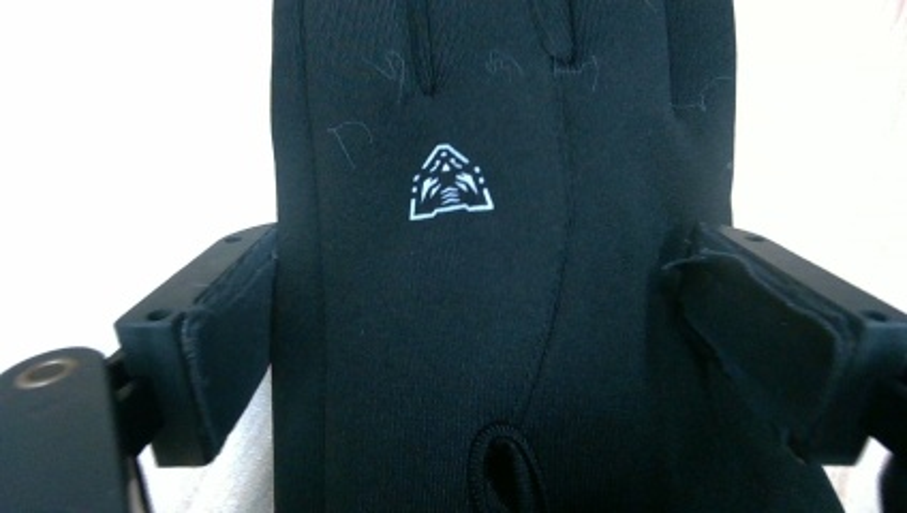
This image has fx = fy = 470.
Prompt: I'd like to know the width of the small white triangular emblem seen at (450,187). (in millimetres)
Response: 15 millimetres

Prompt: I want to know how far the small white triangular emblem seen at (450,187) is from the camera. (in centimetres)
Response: 9.8 centimetres

